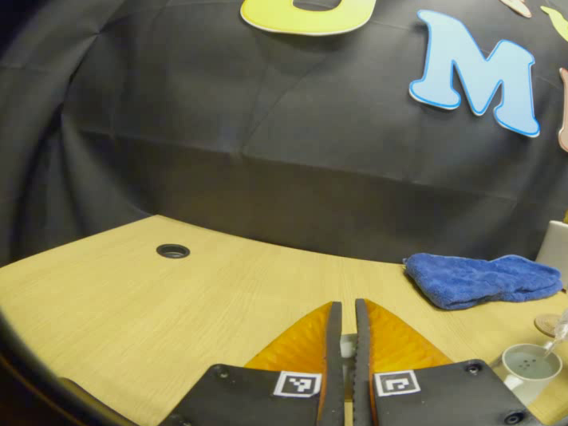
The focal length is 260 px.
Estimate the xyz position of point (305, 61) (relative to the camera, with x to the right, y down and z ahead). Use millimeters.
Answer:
(27, -351, 440)

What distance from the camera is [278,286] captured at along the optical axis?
356 millimetres

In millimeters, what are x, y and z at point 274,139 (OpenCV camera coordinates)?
(-22, -162, 479)

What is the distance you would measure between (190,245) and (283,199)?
0.208 m

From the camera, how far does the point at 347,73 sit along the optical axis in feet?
1.427

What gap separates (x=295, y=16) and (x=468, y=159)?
1.739 ft

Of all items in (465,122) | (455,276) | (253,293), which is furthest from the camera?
(465,122)

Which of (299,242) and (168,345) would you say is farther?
(299,242)

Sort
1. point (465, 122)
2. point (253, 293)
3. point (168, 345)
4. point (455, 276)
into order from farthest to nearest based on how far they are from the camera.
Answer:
point (465, 122) → point (455, 276) → point (253, 293) → point (168, 345)

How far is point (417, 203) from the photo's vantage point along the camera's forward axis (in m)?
0.466

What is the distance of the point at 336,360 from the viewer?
0.247 ft

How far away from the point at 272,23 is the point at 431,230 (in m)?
0.621

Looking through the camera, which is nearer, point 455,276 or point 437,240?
point 455,276

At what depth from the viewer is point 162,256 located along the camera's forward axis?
0.378 m

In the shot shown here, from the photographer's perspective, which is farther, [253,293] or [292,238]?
[292,238]

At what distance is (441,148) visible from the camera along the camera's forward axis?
43.5 centimetres

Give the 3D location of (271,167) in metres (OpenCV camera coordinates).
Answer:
(-0.026, -0.099, 0.492)

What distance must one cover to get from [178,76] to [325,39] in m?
0.339

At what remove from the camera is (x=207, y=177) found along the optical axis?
0.516m

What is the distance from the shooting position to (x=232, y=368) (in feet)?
0.217

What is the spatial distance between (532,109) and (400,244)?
1.784ft

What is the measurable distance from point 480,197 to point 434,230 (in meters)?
0.144

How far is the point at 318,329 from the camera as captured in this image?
10.2 cm
